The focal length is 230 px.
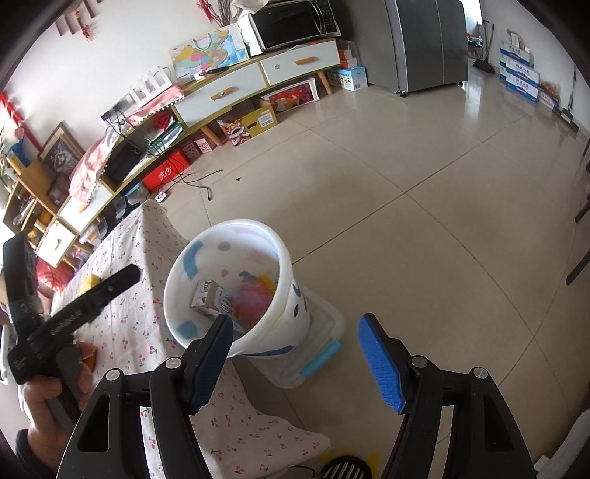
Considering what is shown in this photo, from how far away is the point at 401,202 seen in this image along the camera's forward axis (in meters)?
0.617

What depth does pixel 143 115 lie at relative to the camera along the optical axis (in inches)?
28.98

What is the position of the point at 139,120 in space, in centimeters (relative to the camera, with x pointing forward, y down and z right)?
(73.6, -65.9, -74.4)

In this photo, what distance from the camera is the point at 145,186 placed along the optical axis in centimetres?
104.0

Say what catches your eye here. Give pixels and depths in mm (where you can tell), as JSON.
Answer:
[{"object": "white bin", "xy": [229, 290], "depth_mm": 394}, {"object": "clear plastic tub", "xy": [320, 350]}, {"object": "white printed carton", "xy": [211, 296], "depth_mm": 320}, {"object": "red can", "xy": [253, 298], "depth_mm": 393}]

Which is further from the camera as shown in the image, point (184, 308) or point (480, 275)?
point (480, 275)

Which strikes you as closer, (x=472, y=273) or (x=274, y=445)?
(x=274, y=445)

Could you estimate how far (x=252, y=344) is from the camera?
0.728 ft

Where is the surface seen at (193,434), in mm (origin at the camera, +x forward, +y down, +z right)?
(44, 49, -29)

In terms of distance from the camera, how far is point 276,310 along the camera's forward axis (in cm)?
22.9

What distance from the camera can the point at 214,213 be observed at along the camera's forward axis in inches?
32.12

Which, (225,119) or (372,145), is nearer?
(372,145)

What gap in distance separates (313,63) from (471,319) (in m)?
1.350

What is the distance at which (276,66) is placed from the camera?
854 mm

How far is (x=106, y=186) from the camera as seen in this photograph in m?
0.851

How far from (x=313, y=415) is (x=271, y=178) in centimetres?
78.0

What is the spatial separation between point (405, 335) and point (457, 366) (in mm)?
152

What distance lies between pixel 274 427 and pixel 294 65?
1.418 m
